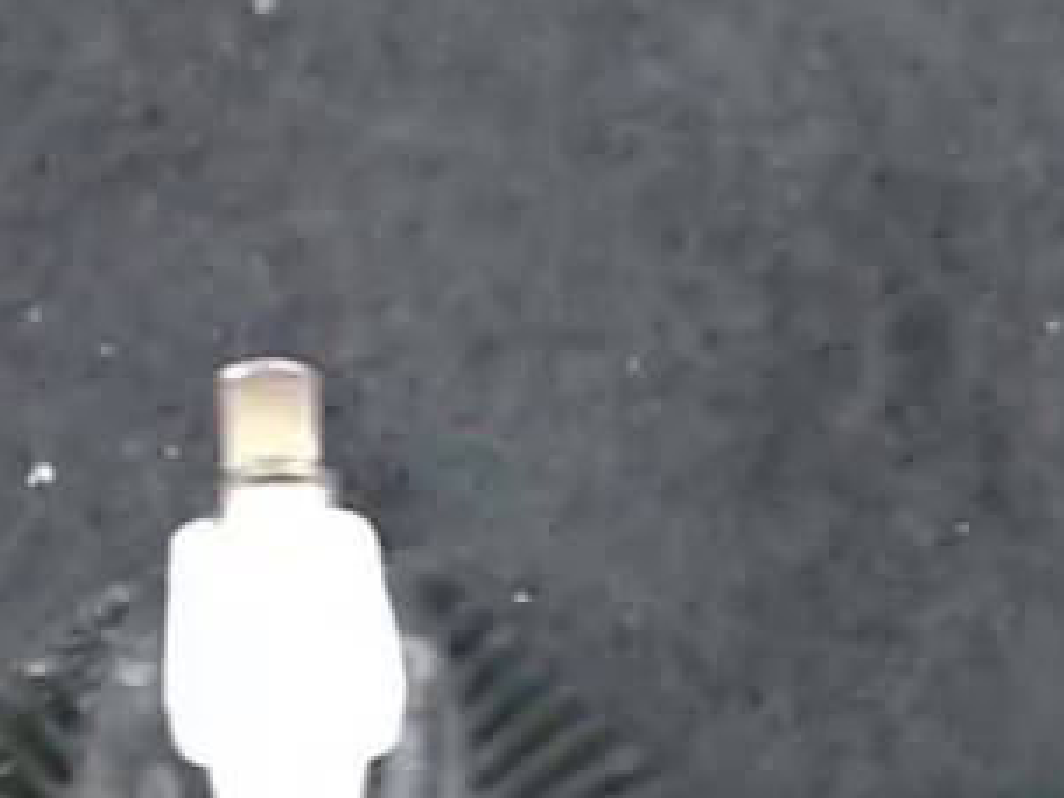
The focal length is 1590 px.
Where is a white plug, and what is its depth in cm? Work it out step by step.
Position in the image: (281, 715)
Opposite edges: (162, 696), (407, 696)
Size in the image = 407 - 162 = 245 px
Physical size ~ 1.7 cm
Distance = focal length * physical size / size in the image = 1590 * 1.7 / 245 = 11.0 cm
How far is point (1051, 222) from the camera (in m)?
0.12
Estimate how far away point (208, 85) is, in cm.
10.5
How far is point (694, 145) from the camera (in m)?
0.11
